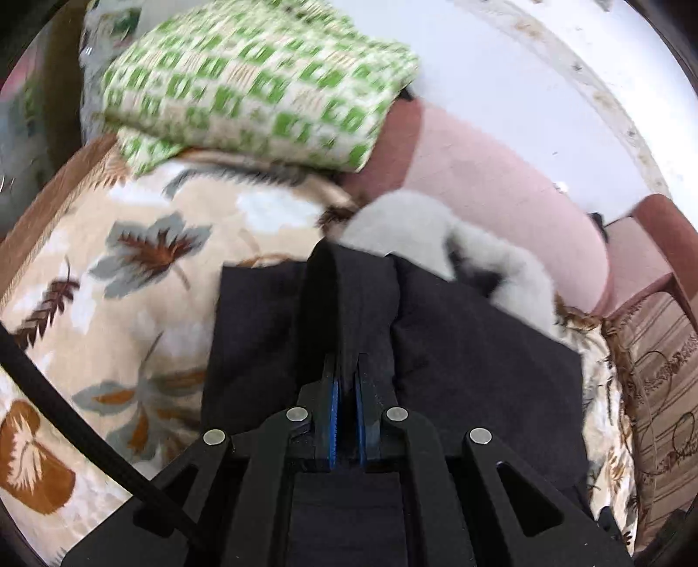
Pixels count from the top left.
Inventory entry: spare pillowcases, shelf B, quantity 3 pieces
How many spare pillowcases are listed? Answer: The entry lists 3 pieces.
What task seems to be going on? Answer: The gripper seems to be picking up or folding a piece of black cloth.
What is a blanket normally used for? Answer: Keeping warm or covering a bed.
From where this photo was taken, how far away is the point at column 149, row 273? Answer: 9.1 inches
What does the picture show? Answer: A black gripper is at a piece of black cloth lying on a beige leaf-patterned blanket, with a green and white checked bundle and pink padded furniture behind it.
